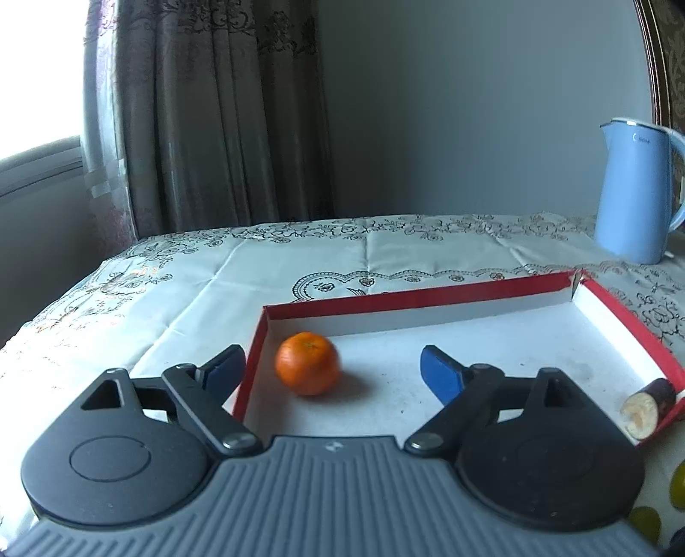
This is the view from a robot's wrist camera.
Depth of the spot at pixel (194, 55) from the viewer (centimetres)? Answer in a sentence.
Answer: I'd say 63.5 centimetres.
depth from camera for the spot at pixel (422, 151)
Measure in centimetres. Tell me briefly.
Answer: Roughly 107.4 centimetres.
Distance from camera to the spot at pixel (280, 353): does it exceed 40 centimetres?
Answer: no
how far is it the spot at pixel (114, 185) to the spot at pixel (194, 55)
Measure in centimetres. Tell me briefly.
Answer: Roughly 39.4 centimetres in a straight line.
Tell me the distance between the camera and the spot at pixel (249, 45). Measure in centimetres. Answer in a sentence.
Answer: Its depth is about 75.2 centimetres.
